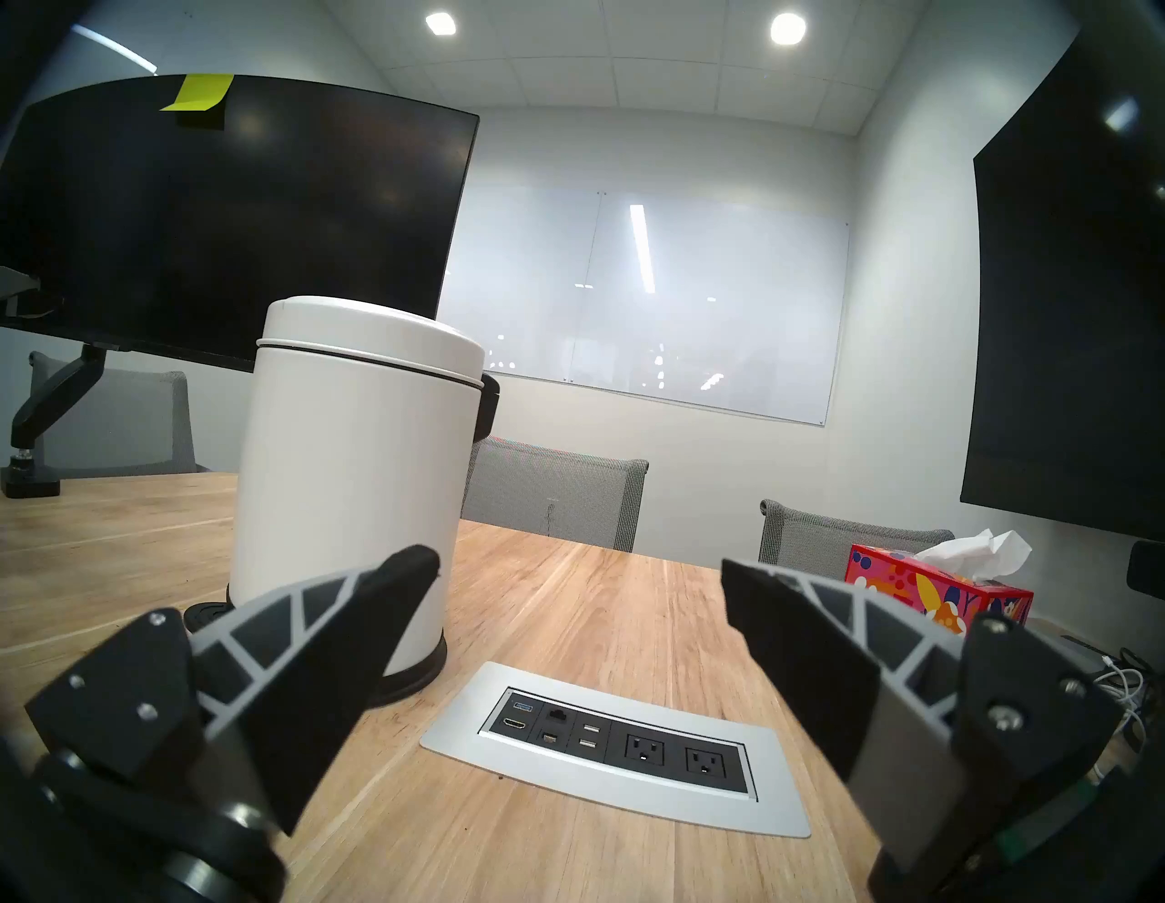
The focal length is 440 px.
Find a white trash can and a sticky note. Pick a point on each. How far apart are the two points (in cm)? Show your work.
White trash can: pixel (366, 393), depth ≈ 26.3 cm
Sticky note: pixel (200, 92), depth ≈ 39.8 cm
Gap across the image ≈ 51.9 cm
Depth gap = 39.8 − 26.3 = 13.5 cm
Total distance = √(gap across the image² + depth gap²) = √(51.9² + 13.5²) = 53.6 cm
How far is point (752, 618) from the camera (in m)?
0.093
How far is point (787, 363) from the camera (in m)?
2.417
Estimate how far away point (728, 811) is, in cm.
23.3
